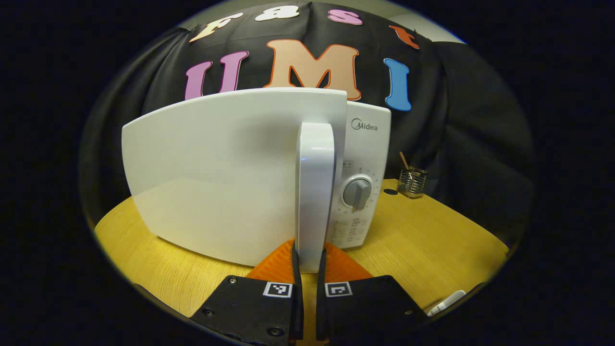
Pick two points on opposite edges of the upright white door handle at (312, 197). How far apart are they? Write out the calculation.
Physical size ≈ 1.8 cm
Edges: (297, 197), (330, 197)
Apparent size = 330 - 297 = 33 px
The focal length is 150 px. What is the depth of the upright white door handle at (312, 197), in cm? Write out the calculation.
Distance from the camera = focal length × physical size / apparent size = 150 × 1.8 / 33 = 8.2 cm
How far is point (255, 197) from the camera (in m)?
0.118
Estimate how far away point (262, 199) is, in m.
0.119
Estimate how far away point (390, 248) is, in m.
0.220
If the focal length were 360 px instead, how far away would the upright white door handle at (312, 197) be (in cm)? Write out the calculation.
Distance from the camera = focal length × physical size / apparent size = 360 × 1.8 / 33 = 19.6 cm
